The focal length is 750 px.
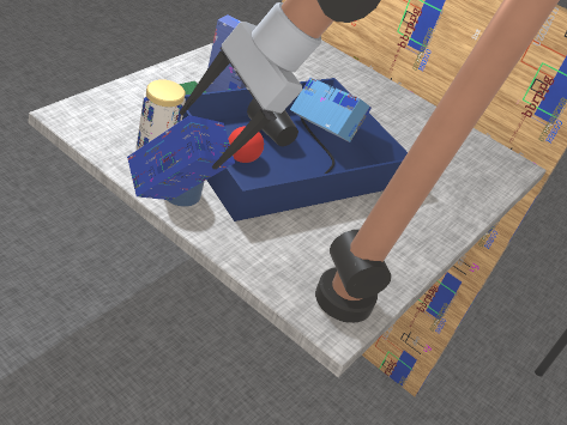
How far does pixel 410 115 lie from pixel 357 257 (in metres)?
0.704

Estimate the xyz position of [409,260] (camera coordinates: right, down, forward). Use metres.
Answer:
(0.232, 0.088, 1.413)

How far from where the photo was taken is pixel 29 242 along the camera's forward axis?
2.390 meters

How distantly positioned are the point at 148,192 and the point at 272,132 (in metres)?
0.601

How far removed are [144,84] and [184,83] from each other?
9.2 centimetres

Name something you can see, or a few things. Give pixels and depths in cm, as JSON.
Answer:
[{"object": "box", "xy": [331, 109], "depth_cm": 155.0}, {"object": "jar", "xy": [160, 109], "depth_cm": 136.0}]

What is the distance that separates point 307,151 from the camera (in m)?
1.588

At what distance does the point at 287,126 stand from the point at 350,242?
39.4 cm

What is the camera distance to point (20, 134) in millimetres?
2774

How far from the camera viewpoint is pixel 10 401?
1.967 m

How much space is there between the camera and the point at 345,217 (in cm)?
146.1

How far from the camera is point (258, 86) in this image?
0.884m

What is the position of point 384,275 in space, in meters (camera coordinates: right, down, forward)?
(0.158, 0.099, 1.204)

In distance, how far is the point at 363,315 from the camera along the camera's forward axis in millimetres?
1253

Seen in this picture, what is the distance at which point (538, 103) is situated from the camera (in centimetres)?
170.6

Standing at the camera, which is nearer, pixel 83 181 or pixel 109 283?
pixel 109 283
